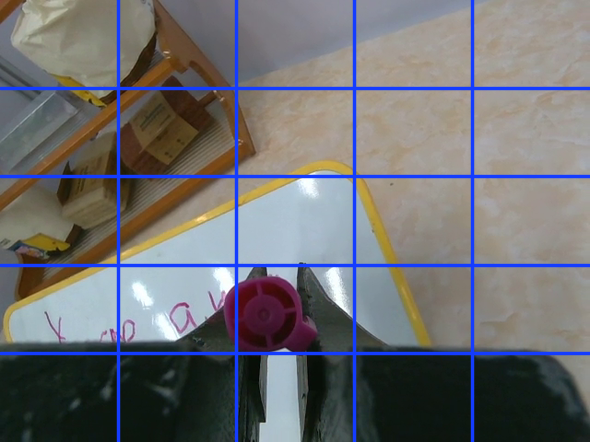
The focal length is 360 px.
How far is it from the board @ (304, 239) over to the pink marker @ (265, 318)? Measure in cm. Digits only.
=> 13.6
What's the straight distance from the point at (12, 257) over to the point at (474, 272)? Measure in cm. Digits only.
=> 81.9
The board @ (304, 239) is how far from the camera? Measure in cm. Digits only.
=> 21.0
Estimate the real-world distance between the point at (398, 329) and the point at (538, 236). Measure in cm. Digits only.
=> 18.6
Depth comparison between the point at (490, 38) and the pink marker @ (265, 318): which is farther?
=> point at (490, 38)
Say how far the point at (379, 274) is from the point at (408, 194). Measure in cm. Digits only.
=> 20.2
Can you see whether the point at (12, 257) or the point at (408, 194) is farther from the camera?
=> point at (12, 257)
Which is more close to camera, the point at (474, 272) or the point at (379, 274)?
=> point at (379, 274)
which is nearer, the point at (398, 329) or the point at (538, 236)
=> point at (398, 329)
